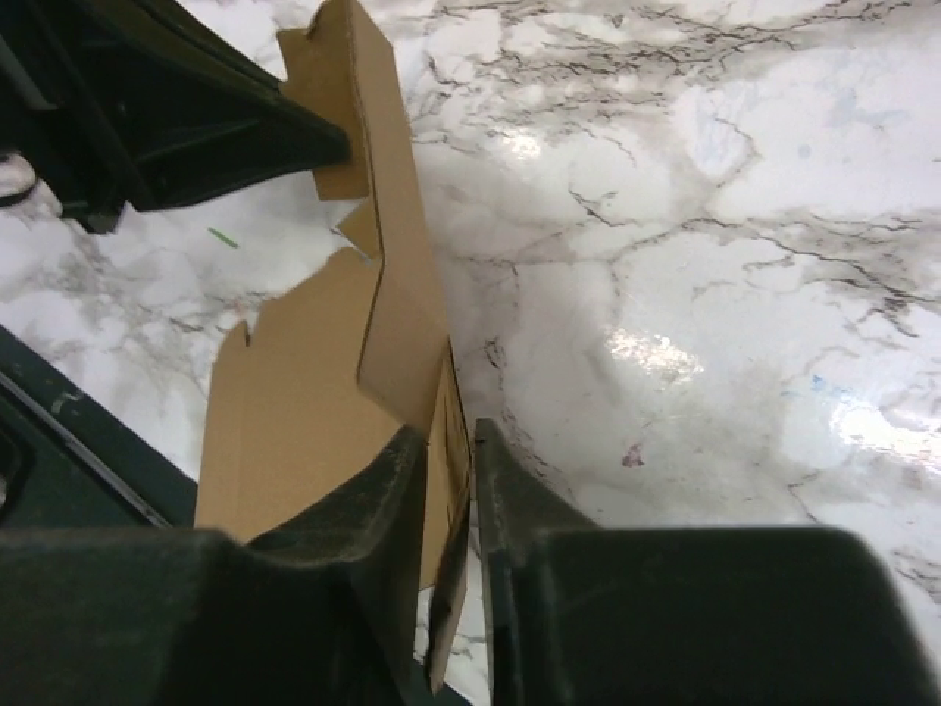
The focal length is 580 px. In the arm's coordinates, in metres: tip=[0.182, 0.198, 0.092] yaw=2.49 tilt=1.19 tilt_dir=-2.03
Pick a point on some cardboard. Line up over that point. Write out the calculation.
Cardboard: at (344, 361)
Where the gripper would land: (550, 459)
Error right in the image ≈ -0.094 m
Error up in the image ≈ 0.049 m
Image right, in the arm's axes = (cos(yaw), sin(yaw)) = (cos(2.49), sin(2.49)) = (-0.795, 0.606)
Image up, in the arm's axes = (-sin(yaw), cos(yaw)) = (-0.606, -0.795)
Move = error right * image right + error up * image up = -0.094 * (-0.795, 0.606) + 0.049 * (-0.606, -0.795) = (0.045, -0.096) m
Goal = tip + move = (0.182, 0.198) + (0.045, -0.096) = (0.227, 0.102) m
Distance to move = sqrt(0.045^2 + (-0.096)^2) = 0.106 m
Already lined up (within 0.02 m)? 0.106 >= 0.02, so no
